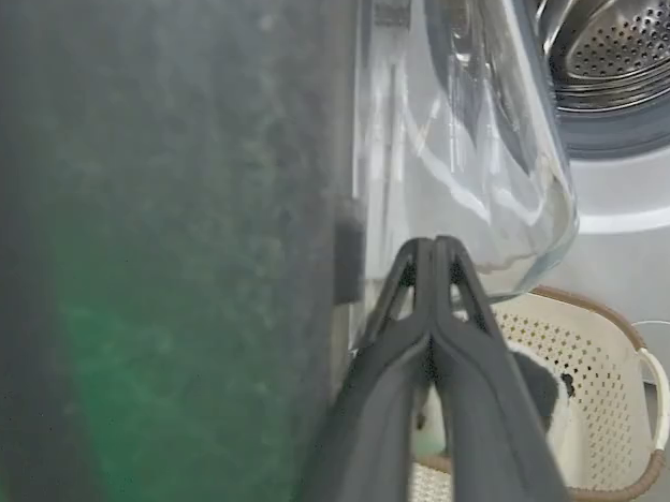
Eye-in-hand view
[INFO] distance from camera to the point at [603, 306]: 55 cm
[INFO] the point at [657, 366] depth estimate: 47 cm
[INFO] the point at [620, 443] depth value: 48 cm
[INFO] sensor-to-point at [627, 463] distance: 45 cm
